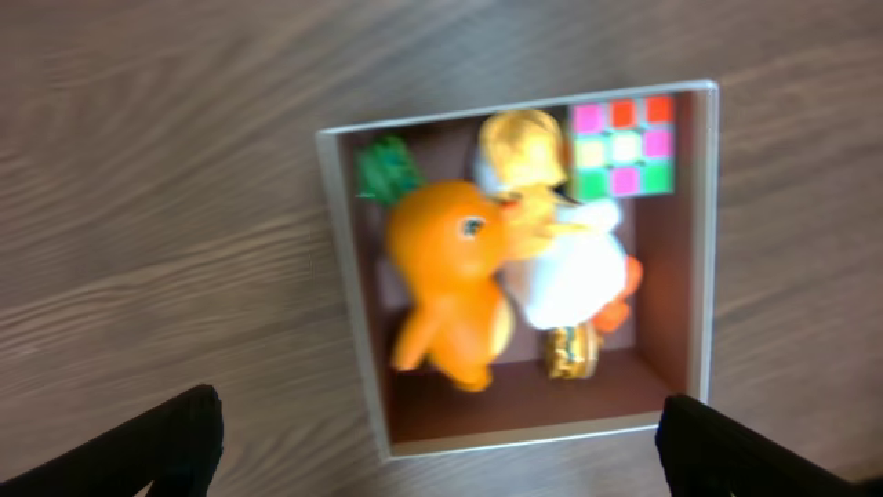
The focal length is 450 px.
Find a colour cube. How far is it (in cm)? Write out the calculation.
Location: (621, 129)
Opposite edges: (573, 148), (672, 148)
Apparent span = 672 − 573 = 99 px
Actual span ≈ 5.7 cm
Depth = focal length × actual span / apparent span = 450 × 5.7 / 99 = 25.9 cm
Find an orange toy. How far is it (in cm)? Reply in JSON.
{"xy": [446, 234], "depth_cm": 22.5}
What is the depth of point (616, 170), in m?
0.256
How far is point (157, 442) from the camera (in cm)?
7.4
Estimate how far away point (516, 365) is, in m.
0.345
